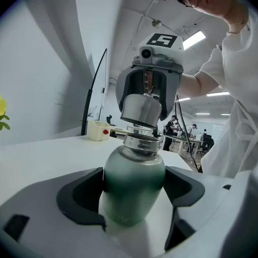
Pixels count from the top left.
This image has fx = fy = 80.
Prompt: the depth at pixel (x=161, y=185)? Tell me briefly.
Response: Pixel (x=161, y=185) has a depth from the camera of 3.1 inches.

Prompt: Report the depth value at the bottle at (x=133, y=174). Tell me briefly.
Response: The estimated depth of the bottle at (x=133, y=174) from the camera is 2.9 inches.

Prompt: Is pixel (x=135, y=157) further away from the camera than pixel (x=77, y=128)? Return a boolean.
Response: false

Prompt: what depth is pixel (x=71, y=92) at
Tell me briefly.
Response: Seen from the camera, pixel (x=71, y=92) lies at a depth of 32.2 inches.

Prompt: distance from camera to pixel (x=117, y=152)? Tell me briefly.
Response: Measured from the camera, pixel (x=117, y=152) is 3.6 inches away.

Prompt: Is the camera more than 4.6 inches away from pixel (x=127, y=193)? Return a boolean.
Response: false

